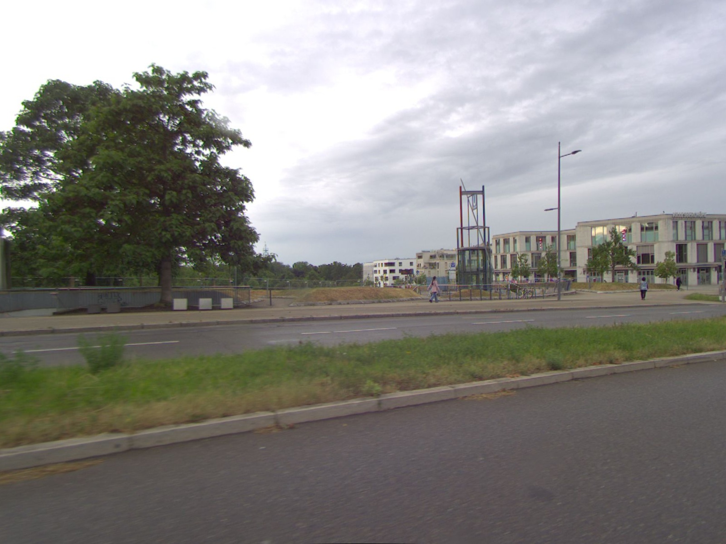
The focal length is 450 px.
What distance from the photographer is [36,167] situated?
2935 cm

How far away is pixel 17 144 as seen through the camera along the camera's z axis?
89.2ft

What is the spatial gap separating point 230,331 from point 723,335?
11.2 m

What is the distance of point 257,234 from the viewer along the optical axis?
79.6 feet

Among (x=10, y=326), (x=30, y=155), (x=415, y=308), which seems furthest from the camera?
(x=30, y=155)

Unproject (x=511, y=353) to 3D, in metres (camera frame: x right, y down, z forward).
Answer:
(2.38, 1.25, 7.14)

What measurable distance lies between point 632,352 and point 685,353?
3.82ft

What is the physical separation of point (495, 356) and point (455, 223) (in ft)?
146

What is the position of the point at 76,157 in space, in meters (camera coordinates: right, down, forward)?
(-12.86, -4.91, 20.17)

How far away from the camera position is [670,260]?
7036cm

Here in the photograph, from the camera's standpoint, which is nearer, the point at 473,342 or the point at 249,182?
the point at 473,342

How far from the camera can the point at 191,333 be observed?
10879mm

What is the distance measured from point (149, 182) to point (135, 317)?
29.4 ft

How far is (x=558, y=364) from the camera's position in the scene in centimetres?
662

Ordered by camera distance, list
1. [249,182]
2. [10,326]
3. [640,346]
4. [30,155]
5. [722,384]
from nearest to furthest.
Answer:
[722,384], [640,346], [10,326], [249,182], [30,155]

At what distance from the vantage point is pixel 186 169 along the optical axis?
19711 millimetres

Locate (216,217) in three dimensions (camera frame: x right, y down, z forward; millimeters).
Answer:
(-6533, -2324, 19988)

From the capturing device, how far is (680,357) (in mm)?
8022

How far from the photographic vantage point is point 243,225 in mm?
19974

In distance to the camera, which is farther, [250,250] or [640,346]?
[250,250]

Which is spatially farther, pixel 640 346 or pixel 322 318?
pixel 322 318

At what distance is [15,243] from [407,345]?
28.4m

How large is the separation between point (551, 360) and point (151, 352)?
264 inches
